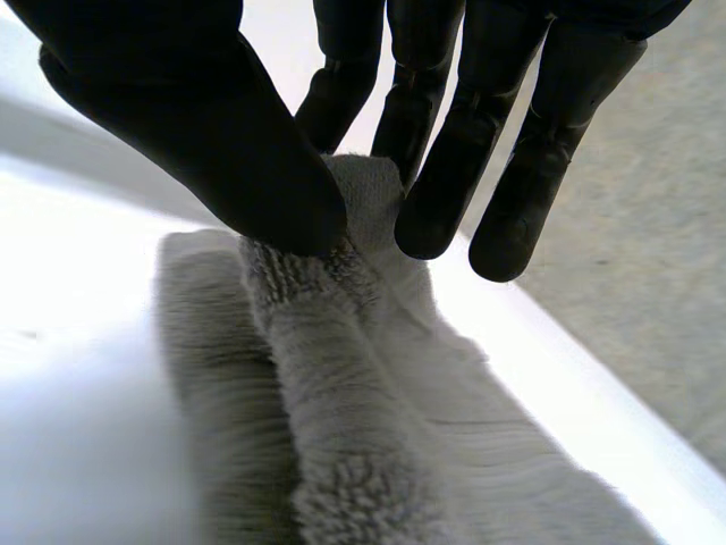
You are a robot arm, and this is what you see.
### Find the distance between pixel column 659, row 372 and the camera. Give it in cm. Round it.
52 centimeters.

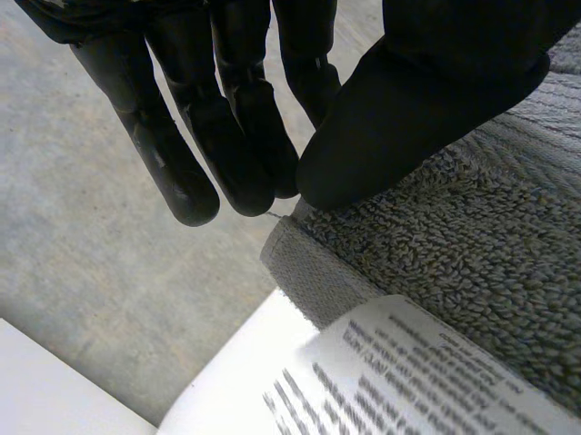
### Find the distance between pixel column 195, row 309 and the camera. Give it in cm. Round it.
47 centimeters.

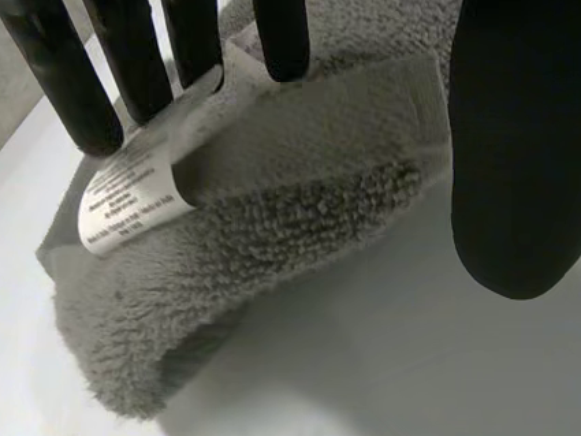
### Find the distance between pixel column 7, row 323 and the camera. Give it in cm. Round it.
35 centimeters.

